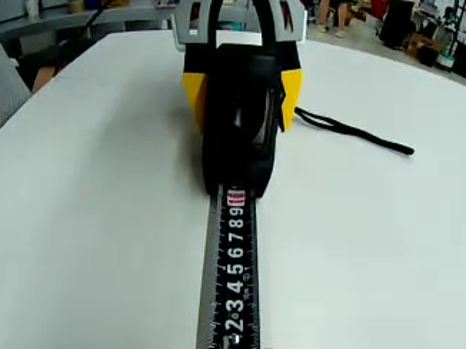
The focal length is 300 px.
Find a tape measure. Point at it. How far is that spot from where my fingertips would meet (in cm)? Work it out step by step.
Where the fingertips would meet: pixel (244, 347), depth ≈ 12.5 cm
Tape measure: pixel (235, 343), depth ≈ 12.6 cm
Forward = object depth - fingertip depth = 12.6 - 12.5 = 0.1 cm
Right of the fingertips ≈ -0.4 cm
Down from the fingertips ≈ -0.1 cm
Straight-line distance = sqrt(forward^2 + right^2 + down^2) = sqrt(0.1^2 + (-0.4)^2 + (-0.1)^2) = 0.4 cm
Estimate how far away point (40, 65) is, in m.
1.017
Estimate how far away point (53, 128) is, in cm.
24.9
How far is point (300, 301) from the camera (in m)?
0.156
